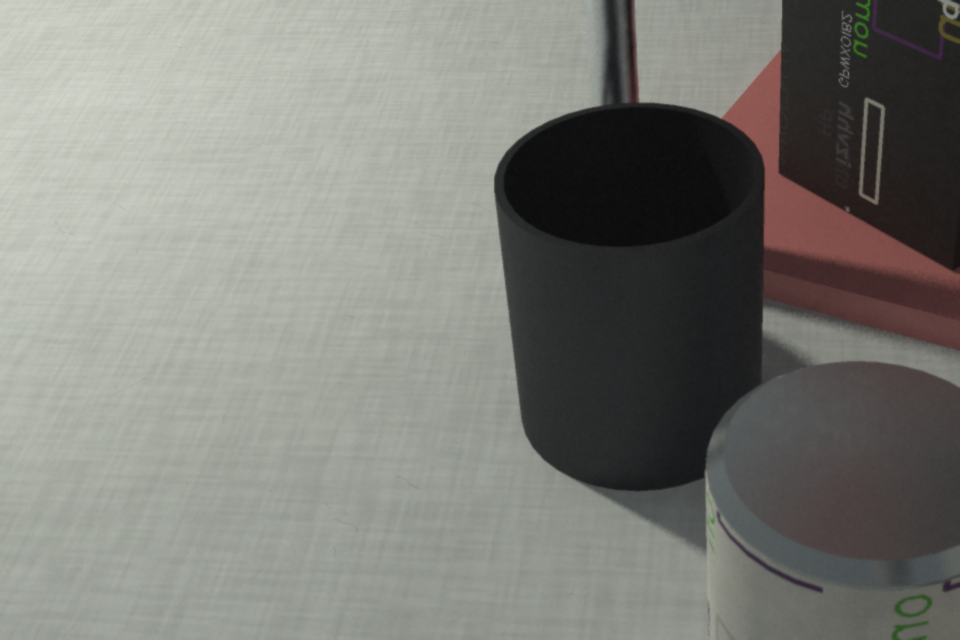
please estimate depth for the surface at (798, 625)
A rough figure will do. 0.34 m
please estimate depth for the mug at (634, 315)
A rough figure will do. 0.45 m
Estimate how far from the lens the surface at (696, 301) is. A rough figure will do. 0.46 m
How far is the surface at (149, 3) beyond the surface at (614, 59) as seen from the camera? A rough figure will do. 0.29 m
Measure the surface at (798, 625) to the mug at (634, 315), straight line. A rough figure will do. 0.14 m
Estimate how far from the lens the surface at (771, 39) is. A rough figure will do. 0.72 m
